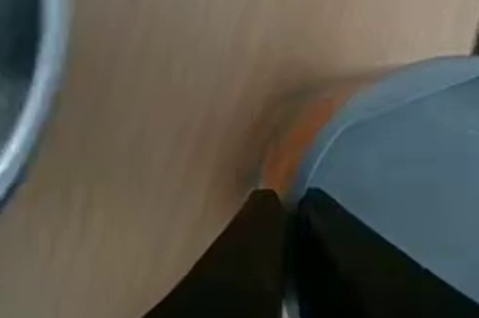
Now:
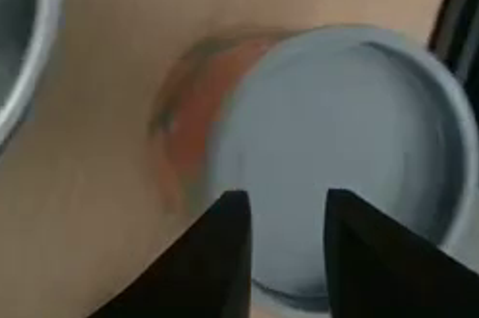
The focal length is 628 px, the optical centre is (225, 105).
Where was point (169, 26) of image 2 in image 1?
[190, 45]
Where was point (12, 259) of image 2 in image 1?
[25, 305]
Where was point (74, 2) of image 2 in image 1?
[87, 23]
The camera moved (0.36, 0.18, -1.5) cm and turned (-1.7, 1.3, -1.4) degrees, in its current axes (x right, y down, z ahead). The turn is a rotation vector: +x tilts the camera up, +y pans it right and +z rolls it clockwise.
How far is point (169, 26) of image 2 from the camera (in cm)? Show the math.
Same point in image 1: (190, 45)
Lens distortion: small
Without the rotation = (190, 45) rotated by (1.7, -1.3, 1.4) degrees = (177, 25)
Shift in x = 177 − 169 = 8 px, too small to triangulate
Depth by eye ≈ 17.2 cm
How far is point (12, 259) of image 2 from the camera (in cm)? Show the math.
Same point in image 1: (25, 305)
Lens distortion: small
Without the rotation = (25, 305) rotated by (1.7, -1.3, 1.4) degrees = (6, 281)
Shift in y = 281 − 259 = 22 px
Pixels from centre = 281 − 105 = 176 px
Depth = (focal length × move down − pixels from centre × move ahead) / shift = (628 × 0.18 − 176 × (-1.5)) / 22 = (113.04 − (-264)) / 22 = 377.04 / 22 = 17.1 cm
